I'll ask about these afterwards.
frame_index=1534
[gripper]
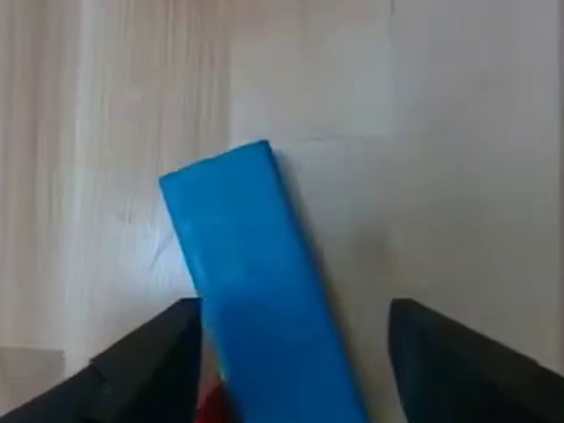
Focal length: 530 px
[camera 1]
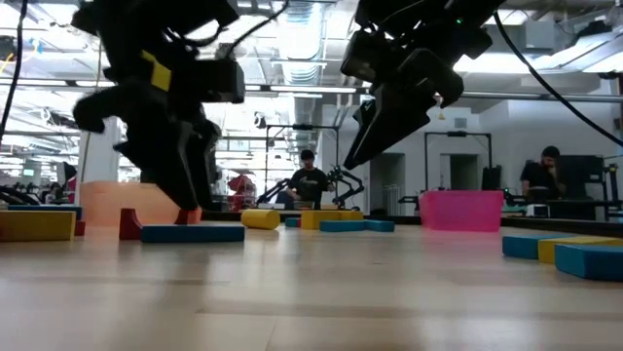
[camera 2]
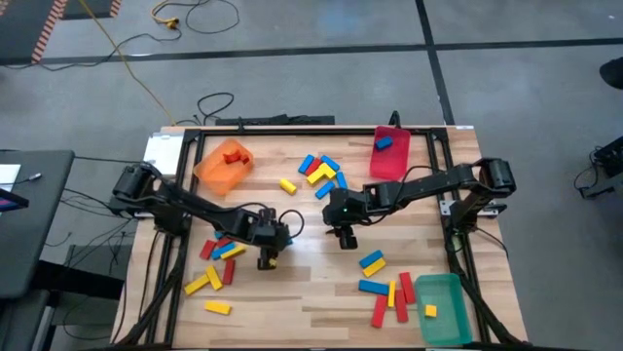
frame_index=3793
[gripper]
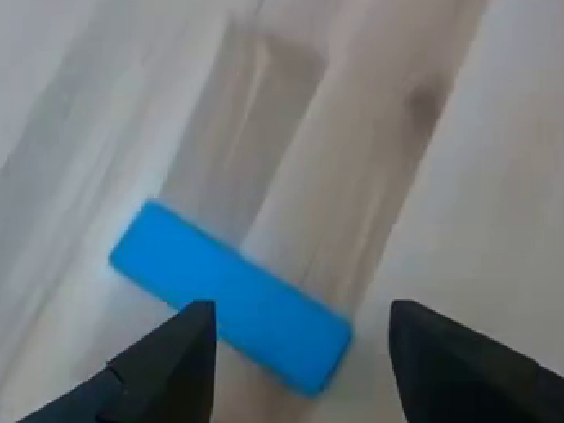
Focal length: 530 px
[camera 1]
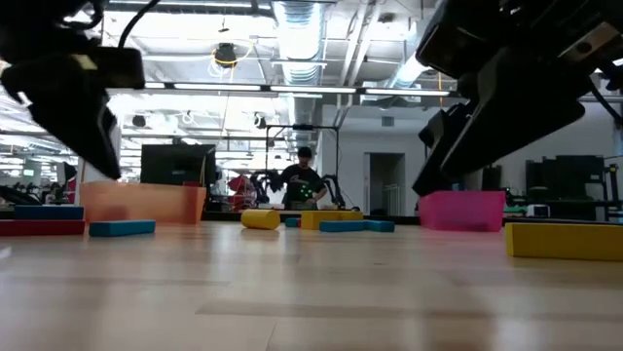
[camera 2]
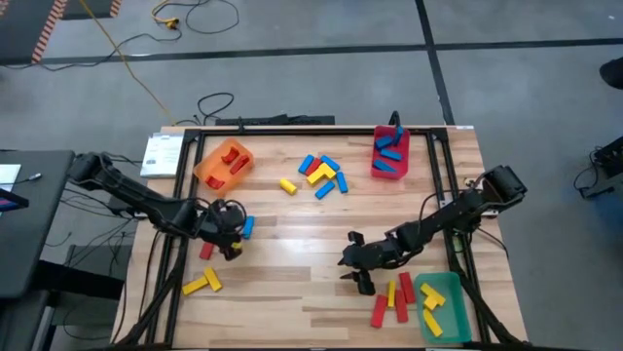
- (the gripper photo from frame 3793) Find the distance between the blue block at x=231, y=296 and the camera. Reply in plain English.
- I'd say 6.1 inches.
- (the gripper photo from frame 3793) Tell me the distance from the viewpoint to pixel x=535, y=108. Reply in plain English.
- It's about 7.5 inches away.
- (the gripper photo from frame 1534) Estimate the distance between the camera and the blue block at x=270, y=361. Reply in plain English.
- Its depth is about 4.8 inches.
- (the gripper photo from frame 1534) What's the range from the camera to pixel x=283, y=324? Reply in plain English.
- Pixel x=283, y=324 sits about 4.8 inches away.
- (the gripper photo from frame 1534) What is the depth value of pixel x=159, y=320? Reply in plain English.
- Its depth is about 3.6 inches.
